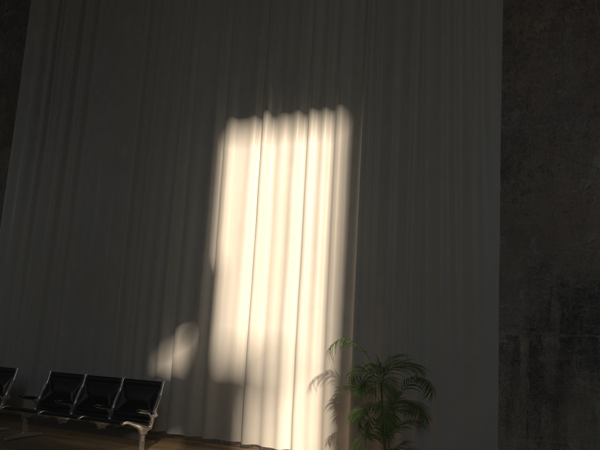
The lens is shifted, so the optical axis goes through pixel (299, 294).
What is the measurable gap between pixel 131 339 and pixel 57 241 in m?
2.20

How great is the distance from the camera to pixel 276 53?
7.08 m

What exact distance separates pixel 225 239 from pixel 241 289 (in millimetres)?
723

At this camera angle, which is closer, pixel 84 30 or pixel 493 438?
pixel 493 438

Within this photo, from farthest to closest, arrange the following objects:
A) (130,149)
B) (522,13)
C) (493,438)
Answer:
(130,149) > (522,13) > (493,438)

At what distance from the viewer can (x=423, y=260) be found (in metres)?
5.98

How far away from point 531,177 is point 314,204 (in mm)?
2560

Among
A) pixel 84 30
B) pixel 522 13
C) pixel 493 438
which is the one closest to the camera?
pixel 493 438

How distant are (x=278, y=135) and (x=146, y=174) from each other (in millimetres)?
2130

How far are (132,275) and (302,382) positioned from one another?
9.82 ft

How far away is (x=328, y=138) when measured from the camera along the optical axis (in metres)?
6.64

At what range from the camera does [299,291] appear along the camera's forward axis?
6484 millimetres

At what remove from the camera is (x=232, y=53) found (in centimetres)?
726

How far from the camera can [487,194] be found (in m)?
5.85

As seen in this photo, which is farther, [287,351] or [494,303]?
[287,351]

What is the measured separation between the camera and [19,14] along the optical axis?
9.28 metres

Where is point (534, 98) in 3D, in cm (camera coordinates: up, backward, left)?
(226, -593, -270)

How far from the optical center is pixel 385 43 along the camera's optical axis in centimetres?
652

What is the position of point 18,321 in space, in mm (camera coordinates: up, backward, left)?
(-421, -8108, 4433)

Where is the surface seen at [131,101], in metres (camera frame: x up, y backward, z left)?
(2.94, -7.85, 2.57)

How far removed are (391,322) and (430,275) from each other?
2.33 ft

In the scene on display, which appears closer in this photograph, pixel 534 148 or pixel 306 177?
pixel 534 148

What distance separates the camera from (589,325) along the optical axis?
5.45 metres
